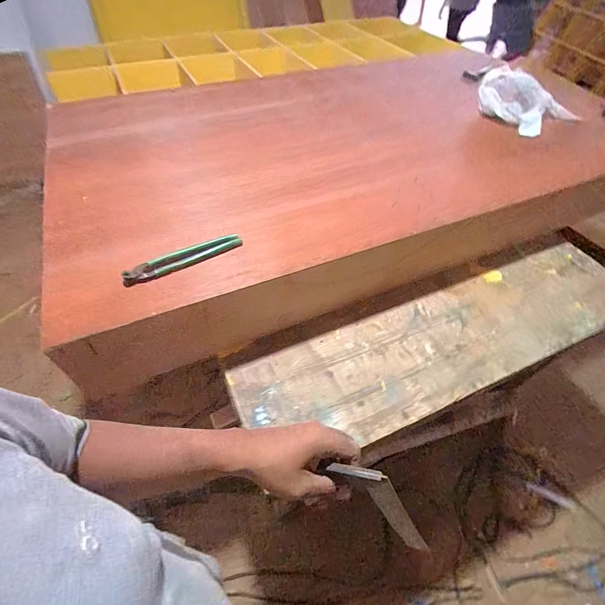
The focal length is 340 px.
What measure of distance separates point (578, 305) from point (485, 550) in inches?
39.78

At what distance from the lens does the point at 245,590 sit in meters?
1.20

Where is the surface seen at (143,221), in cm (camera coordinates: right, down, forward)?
(-42.3, -21.5, 90.9)

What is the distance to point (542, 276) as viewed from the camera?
1.10 metres

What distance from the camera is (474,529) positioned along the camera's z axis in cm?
136.8

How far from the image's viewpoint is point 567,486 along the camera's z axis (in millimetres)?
1479

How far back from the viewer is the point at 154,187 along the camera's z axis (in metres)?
1.02

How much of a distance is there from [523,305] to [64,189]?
143.1 cm

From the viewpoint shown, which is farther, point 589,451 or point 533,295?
point 589,451

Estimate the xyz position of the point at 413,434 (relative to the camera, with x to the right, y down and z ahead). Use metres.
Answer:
(0.439, 0.523, 1.352)

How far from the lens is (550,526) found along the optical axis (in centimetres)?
137.2

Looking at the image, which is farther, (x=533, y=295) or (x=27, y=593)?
(x=533, y=295)

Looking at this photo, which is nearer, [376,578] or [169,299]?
[169,299]

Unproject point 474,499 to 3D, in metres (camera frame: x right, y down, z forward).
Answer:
(0.725, 0.829, 1.437)

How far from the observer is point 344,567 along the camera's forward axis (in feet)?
4.10

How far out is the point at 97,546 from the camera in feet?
0.76

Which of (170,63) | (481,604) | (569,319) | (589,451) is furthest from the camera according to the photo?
(170,63)

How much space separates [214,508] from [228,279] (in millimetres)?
1059

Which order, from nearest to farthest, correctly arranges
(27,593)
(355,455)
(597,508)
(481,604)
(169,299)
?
(27,593) < (355,455) < (169,299) < (481,604) < (597,508)

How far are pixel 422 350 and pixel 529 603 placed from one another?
1125 millimetres

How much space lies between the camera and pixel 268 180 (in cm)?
103.9

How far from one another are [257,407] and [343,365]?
232 millimetres

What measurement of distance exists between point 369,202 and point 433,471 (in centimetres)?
118.2
